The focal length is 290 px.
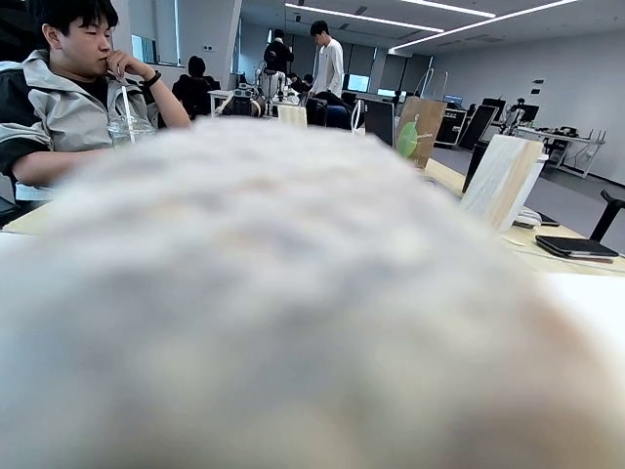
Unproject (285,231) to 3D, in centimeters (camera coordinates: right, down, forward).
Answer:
(-0.4, -0.2, 4.9)

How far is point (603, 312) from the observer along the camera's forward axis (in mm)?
432

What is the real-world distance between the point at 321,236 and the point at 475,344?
30mm

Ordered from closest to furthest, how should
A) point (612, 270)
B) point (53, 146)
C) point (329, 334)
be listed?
point (329, 334), point (612, 270), point (53, 146)

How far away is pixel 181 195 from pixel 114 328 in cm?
3.0

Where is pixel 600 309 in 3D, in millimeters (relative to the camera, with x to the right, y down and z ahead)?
(432, 100, 439)

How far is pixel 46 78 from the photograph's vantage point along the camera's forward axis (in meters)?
0.772

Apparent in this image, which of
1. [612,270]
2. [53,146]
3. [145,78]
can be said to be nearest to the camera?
[612,270]

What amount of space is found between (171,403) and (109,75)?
1193mm

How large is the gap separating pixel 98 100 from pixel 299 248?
1138 mm

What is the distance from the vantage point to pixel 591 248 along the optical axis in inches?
24.93

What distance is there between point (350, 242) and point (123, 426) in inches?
1.95

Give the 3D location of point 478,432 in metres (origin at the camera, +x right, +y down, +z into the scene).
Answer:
(0.031, 0.035, 0.055)

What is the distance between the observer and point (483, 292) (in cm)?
5.2

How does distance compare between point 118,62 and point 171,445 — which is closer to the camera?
point 171,445

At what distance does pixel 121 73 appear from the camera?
910mm

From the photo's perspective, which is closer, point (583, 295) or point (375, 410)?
point (375, 410)

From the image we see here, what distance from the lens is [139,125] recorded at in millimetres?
652

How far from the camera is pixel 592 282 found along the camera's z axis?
0.508 meters

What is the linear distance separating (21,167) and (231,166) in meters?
0.957

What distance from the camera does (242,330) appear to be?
0.197 feet

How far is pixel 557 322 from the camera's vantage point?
5.3cm

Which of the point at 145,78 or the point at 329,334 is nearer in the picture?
the point at 329,334
